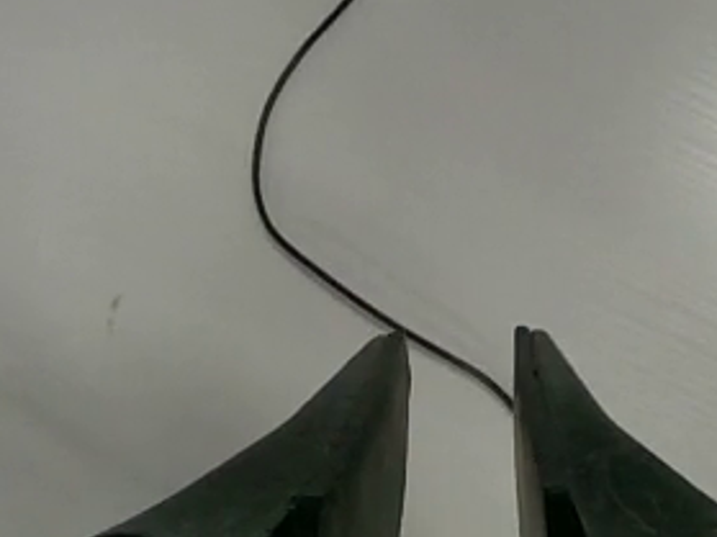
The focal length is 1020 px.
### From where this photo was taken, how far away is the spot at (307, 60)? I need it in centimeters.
Close to 35.8 centimeters.

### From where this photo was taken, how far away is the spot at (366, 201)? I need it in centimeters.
Close to 34.9 centimeters.

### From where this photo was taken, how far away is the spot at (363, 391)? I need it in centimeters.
Close to 11.7 centimeters.

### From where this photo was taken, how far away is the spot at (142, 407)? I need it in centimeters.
Close to 36.5 centimeters.

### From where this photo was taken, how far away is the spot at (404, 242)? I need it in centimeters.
Close to 34.5 centimeters.

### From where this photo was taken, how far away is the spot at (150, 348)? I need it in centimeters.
Close to 36.5 centimeters.

